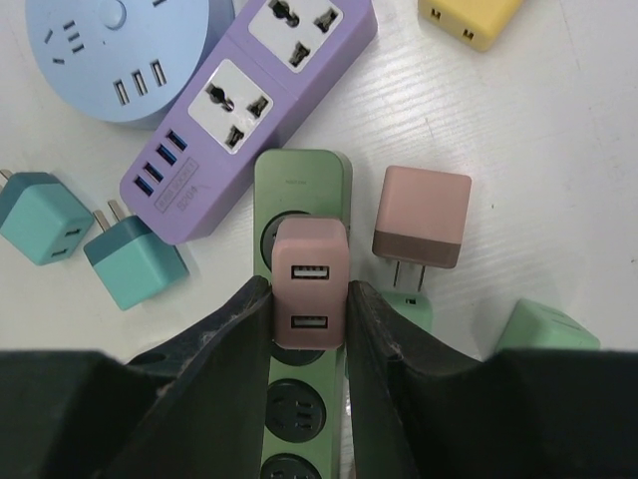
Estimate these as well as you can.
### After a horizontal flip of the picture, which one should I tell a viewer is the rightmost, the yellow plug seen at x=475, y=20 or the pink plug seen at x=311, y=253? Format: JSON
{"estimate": "the pink plug"}

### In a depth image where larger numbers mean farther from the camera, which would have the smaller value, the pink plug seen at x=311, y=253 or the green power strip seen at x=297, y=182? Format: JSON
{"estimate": "the pink plug"}

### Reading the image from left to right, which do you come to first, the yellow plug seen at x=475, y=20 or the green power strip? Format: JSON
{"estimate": "the green power strip"}

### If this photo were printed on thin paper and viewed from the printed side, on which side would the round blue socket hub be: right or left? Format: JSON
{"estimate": "left"}

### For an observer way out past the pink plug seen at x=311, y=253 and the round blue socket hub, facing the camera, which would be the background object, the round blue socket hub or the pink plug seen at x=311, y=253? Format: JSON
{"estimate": "the pink plug"}

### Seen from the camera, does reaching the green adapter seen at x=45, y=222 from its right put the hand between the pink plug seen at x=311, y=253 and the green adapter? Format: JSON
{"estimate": "yes"}

